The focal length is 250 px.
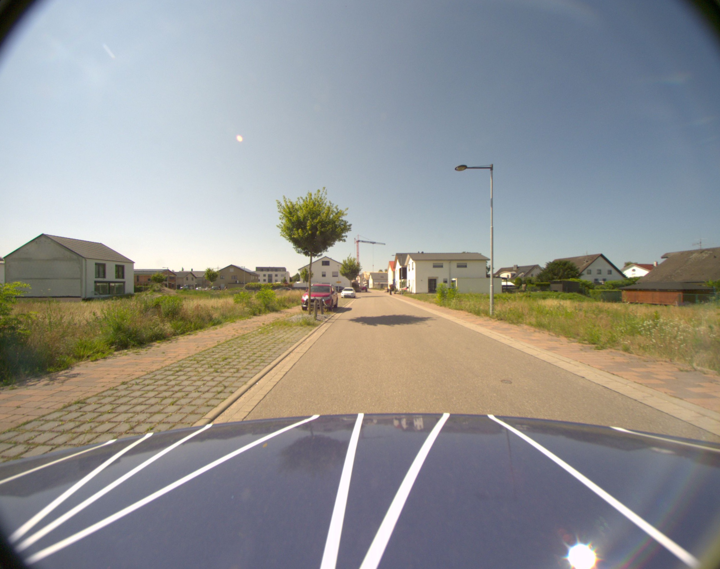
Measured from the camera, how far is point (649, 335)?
5.92 meters

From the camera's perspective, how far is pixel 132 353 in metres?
5.88

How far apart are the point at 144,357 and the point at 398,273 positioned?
61.1 meters

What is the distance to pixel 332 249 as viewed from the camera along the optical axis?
11387 millimetres

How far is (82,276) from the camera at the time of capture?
37725 millimetres

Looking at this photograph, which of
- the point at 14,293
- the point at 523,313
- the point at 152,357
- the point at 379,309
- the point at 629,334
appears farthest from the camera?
the point at 379,309

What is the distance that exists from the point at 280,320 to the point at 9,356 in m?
7.72

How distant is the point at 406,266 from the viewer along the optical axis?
5974 cm

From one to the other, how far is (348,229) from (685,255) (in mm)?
69970

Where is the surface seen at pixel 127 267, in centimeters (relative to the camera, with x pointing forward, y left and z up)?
(4438, 4112, 350)

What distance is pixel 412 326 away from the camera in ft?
32.6

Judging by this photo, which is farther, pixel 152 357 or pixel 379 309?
pixel 379 309

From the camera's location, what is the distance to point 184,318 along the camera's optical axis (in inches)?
329

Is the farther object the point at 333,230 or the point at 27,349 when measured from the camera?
the point at 333,230

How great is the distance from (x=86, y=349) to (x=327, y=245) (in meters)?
8.15

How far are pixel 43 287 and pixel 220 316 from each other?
1970 inches

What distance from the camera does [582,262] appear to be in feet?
220

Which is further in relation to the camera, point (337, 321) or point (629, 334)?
point (337, 321)

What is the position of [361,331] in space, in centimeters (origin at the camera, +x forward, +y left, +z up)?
(924, 0, -160)

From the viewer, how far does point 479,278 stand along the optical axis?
129ft

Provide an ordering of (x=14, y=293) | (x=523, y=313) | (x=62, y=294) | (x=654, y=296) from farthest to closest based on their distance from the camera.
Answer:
(x=62, y=294)
(x=654, y=296)
(x=523, y=313)
(x=14, y=293)

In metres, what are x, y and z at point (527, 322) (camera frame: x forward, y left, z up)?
(9.25, -6.06, -1.30)

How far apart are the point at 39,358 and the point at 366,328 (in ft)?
26.0
